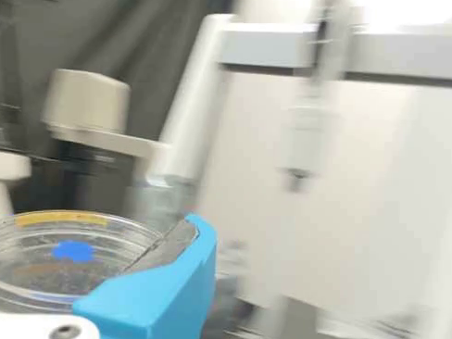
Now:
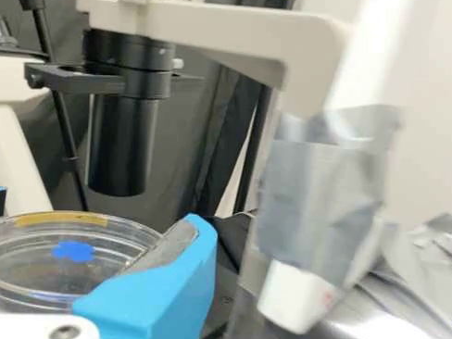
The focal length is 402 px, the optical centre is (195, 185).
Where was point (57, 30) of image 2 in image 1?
[35, 139]
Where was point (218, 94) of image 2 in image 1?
hidden
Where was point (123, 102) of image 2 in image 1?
[77, 177]
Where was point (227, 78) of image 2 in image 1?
hidden
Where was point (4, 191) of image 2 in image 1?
out of view
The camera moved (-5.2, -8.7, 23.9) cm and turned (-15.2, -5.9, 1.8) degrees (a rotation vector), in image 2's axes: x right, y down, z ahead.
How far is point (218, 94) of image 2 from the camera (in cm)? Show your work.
Match in image 1: hidden, so can't triangulate
Estimated depth ~ 107.3 cm
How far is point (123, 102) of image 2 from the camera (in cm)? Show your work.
Match in image 1: (77, 177)
Lens distortion: small
With the camera's turn undone = (77, 177) rotated by (15.2, 5.9, -1.8) degrees = (115, 72)
Parallax in y = 72 - 102 = -30 px
Pixels from centre = 72 - 185 = -113 px
Depth = (focal length * move down - pixels from centre * move ahead) / parallax = (402 * (-8.7) - (-113) * 23.9) / (-30) = (-3497.4 - (-2700.7)) / (-30) = -796.7 / (-30) = 26.6 cm
